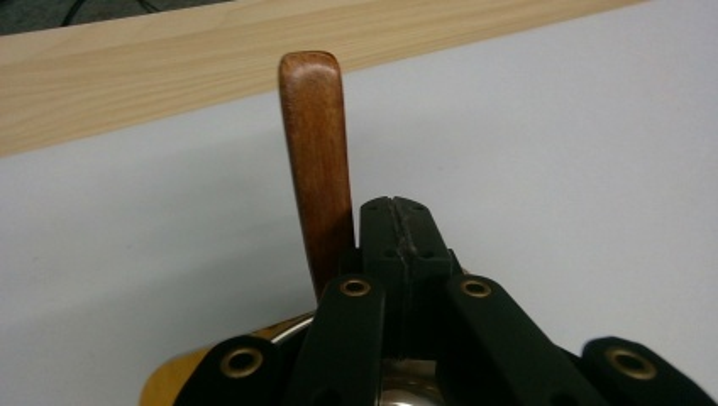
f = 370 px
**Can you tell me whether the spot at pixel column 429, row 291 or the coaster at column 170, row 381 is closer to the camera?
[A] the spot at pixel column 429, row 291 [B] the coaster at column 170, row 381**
[A] the spot at pixel column 429, row 291

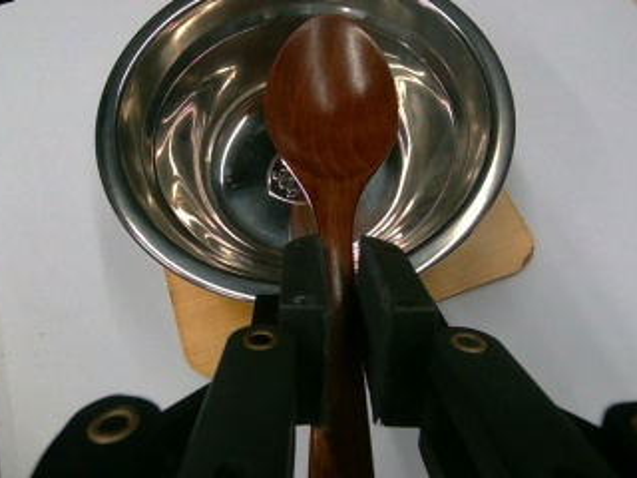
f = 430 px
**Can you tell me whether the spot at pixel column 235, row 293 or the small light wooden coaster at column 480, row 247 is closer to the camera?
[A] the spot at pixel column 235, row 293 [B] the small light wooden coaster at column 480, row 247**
[A] the spot at pixel column 235, row 293

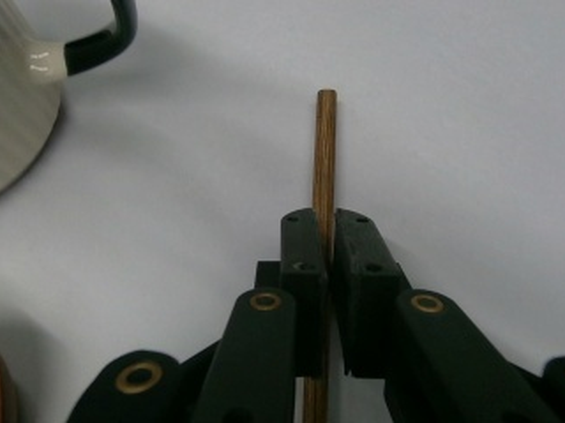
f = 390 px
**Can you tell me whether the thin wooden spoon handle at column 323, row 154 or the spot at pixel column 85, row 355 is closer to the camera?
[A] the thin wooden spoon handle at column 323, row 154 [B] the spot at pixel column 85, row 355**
[B] the spot at pixel column 85, row 355

